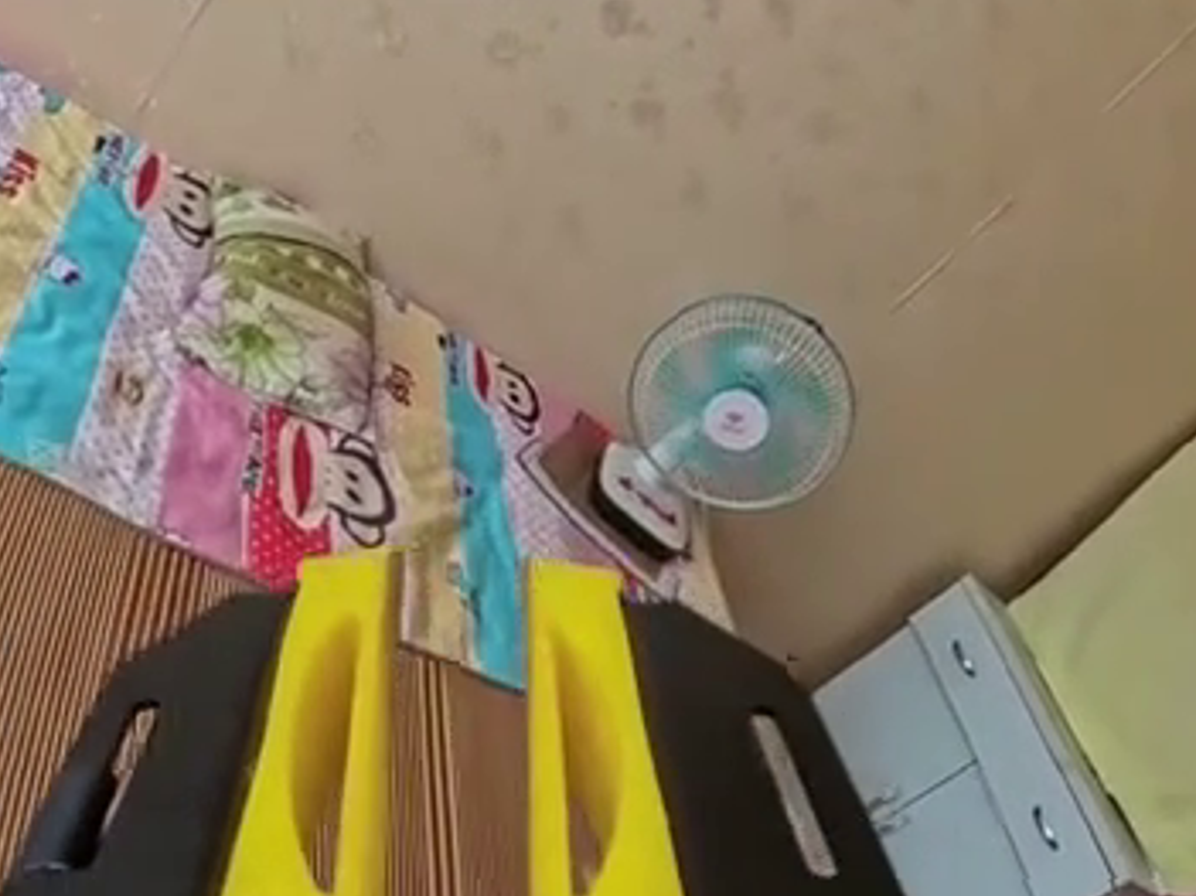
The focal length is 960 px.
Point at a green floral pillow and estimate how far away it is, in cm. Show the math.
Pixel: (284, 298)
Endpoints: (199, 283), (370, 329)
Size in pixels = sqrt((370 - 199)^2 + (329 - 283)^2) = 177 px
Physical size: about 28.4 cm
Distance = focal length * physical size / size in pixels = 960 * 28.4 / 177 = 154.0 cm
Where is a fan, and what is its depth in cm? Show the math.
Pixel: (737, 400)
Endpoints: (644, 346), (796, 498)
Size in pixels = sqrt((796 - 644)^2 + (498 - 346)^2) = 215 px
Physical size: about 39.7 cm
Distance = focal length * physical size / size in pixels = 960 * 39.7 / 215 = 177.3 cm
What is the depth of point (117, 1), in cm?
140.5
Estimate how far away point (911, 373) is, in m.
2.097
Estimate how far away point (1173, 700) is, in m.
2.079
